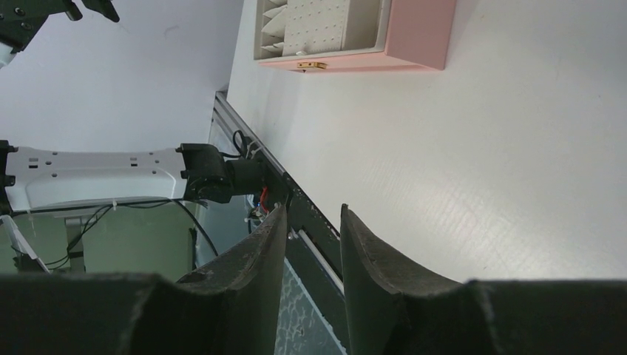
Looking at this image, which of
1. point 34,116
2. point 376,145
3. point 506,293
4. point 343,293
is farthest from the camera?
point 34,116

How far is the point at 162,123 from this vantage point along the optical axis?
0.746 metres

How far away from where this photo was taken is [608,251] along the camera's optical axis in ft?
0.659

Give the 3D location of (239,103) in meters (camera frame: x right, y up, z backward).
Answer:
(-0.160, 0.155, -0.667)

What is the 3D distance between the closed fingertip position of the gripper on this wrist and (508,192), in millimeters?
182

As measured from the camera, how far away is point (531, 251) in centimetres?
23.6

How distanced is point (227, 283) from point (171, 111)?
0.768 meters

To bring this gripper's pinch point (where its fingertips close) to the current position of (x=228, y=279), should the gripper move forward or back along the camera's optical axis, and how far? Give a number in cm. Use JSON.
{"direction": "back", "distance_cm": 7.9}

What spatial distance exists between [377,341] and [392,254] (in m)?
0.032

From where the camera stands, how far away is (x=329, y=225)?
0.437 m

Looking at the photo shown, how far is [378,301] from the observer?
60 millimetres

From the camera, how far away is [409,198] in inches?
12.85

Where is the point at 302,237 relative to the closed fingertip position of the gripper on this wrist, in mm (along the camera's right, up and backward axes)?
(-20, -75, -341)

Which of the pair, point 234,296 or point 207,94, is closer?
point 234,296

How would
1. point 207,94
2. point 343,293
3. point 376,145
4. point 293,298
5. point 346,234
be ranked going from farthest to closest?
point 207,94, point 293,298, point 343,293, point 376,145, point 346,234

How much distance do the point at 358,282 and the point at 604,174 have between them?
8.27 inches

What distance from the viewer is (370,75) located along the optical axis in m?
0.363

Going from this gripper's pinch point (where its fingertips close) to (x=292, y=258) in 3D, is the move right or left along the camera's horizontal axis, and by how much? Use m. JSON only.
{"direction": "left", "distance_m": 0.036}

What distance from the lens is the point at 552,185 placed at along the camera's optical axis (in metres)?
0.224

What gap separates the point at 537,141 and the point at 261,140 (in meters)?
0.451

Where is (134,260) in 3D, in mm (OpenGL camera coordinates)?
(-529, -242, -924)

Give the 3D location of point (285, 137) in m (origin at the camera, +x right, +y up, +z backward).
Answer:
(-0.049, 0.065, -0.520)

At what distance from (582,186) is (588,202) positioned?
0.037 ft

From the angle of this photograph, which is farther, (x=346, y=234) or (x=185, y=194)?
(x=185, y=194)

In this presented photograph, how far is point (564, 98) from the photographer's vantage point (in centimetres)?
21.6

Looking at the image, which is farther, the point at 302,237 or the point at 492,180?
the point at 302,237
